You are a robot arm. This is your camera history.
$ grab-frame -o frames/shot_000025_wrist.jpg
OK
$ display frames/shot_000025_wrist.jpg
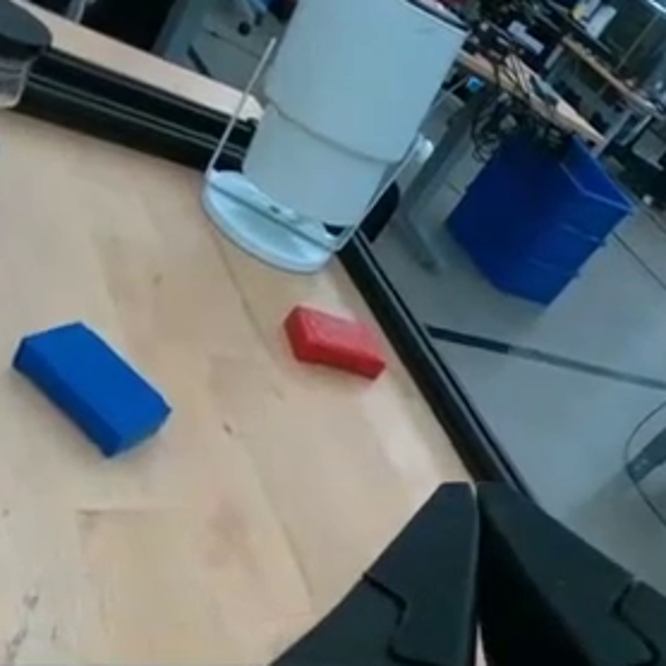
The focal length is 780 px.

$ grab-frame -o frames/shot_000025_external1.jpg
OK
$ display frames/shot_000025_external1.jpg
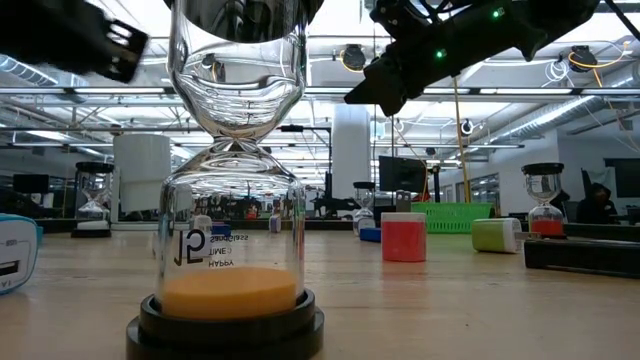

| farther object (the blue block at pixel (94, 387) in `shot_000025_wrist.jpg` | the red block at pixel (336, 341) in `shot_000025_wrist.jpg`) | The red block. |
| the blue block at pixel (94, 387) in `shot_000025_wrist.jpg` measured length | 66 millimeters. |
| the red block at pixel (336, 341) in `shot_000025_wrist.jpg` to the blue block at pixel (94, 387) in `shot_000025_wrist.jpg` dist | 177 millimeters. |
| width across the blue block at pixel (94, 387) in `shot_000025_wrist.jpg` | 36 millimeters. |
